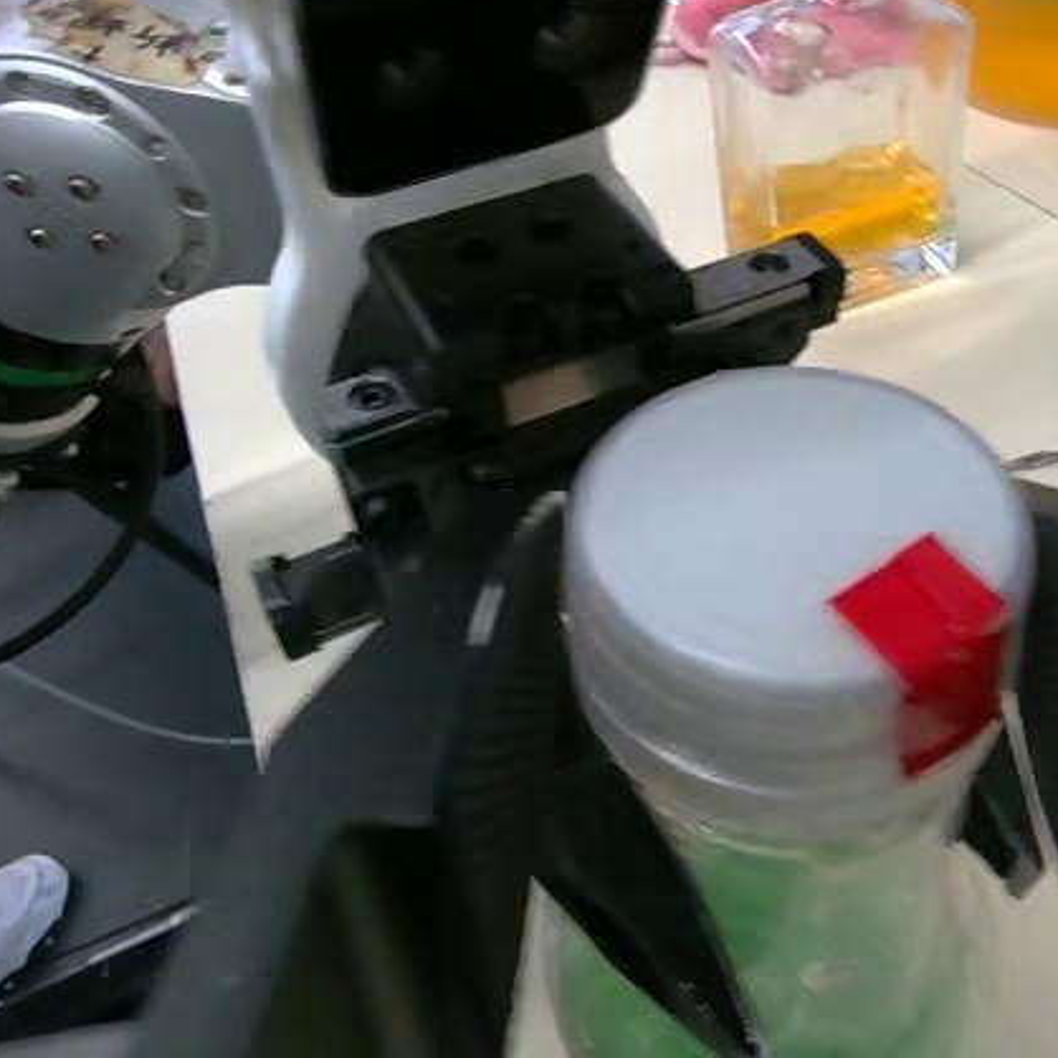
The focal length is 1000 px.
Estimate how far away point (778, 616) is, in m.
0.075
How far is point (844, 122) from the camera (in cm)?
37.1
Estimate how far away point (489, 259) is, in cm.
13.1
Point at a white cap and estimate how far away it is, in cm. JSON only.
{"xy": [758, 489], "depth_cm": 8.5}
